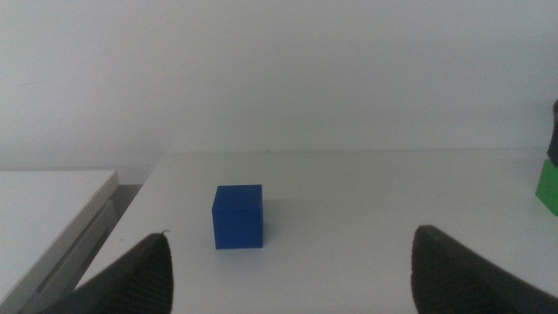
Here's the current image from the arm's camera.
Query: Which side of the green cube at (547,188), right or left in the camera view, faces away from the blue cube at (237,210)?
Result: right
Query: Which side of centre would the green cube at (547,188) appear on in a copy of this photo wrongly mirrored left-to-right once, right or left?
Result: left
